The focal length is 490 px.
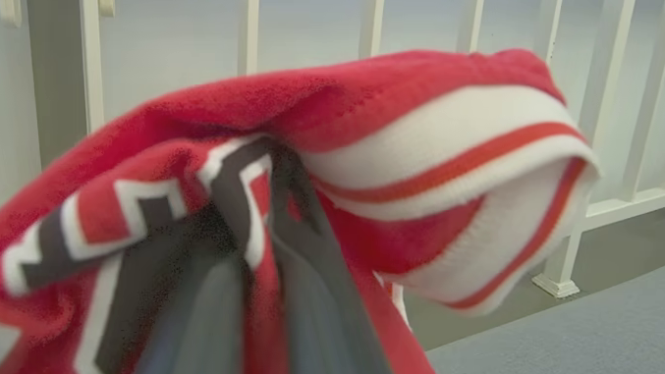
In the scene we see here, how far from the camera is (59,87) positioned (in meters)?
0.633

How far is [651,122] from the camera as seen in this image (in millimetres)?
1192

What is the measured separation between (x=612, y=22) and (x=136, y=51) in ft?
2.923

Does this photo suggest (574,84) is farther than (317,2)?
Yes

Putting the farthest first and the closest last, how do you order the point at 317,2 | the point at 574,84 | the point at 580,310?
the point at 574,84, the point at 317,2, the point at 580,310

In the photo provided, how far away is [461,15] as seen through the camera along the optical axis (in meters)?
0.790

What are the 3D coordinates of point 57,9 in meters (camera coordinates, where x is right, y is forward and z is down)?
(-0.379, 0.587, -0.244)

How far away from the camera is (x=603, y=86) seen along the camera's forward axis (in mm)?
1031

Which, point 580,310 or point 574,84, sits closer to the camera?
point 580,310

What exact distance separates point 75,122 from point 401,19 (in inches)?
21.87

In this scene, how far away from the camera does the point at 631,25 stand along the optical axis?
1095 mm

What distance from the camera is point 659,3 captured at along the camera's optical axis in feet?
3.662

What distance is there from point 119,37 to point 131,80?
0.065m

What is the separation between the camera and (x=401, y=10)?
0.802 m

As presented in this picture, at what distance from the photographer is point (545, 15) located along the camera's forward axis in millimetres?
883

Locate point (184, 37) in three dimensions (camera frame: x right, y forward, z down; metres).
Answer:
(-0.221, 0.678, -0.224)

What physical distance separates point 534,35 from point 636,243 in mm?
752

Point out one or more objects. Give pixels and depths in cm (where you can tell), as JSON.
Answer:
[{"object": "red garment", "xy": [384, 162]}, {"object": "grey seat", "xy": [659, 358], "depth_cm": 51.0}]
